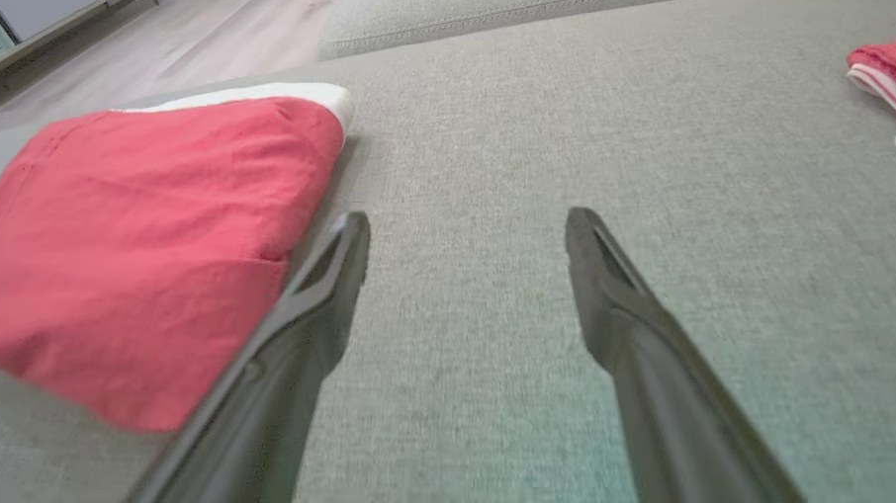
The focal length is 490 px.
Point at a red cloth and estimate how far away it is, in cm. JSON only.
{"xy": [110, 274], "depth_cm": 16.6}
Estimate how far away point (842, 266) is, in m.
0.16
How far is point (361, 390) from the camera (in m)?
0.16
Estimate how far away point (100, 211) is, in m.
0.19
